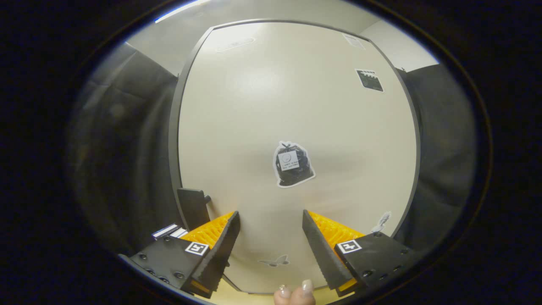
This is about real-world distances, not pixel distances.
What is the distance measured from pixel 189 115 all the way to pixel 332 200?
0.739ft

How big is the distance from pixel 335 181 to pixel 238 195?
0.375 ft

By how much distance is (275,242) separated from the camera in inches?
5.91

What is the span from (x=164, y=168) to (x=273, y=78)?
219 mm

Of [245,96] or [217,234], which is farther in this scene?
[245,96]

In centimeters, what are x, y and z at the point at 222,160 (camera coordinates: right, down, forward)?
(-6.0, 0.4, 15.5)

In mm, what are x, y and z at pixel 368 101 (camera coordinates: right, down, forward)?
(134, -93, 148)

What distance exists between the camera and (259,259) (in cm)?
15.1

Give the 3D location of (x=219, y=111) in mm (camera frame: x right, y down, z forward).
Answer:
(-70, -67, 157)

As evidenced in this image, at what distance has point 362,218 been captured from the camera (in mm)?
144

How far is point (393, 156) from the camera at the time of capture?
0.144 metres

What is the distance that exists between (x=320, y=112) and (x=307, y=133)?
0.035 metres

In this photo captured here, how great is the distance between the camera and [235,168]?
0.154 meters

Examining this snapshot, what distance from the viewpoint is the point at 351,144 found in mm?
148

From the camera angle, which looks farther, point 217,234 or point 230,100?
point 230,100

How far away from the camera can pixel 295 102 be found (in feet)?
0.500

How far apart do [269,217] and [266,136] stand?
0.359 ft

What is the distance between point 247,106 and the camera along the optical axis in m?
0.155

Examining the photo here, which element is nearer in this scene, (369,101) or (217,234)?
(217,234)

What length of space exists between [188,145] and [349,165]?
0.206 meters

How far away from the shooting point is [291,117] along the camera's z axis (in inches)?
5.98
